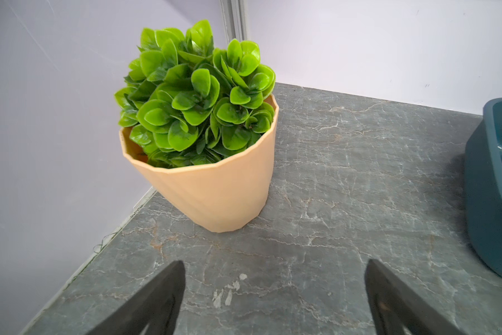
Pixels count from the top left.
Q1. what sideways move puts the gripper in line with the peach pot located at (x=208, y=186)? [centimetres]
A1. 4.5 cm left

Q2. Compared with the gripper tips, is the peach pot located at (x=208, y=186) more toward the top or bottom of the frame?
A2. top

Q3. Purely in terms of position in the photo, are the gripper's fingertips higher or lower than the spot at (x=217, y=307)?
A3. higher

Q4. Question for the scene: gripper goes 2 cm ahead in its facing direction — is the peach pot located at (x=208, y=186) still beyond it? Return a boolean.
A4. true

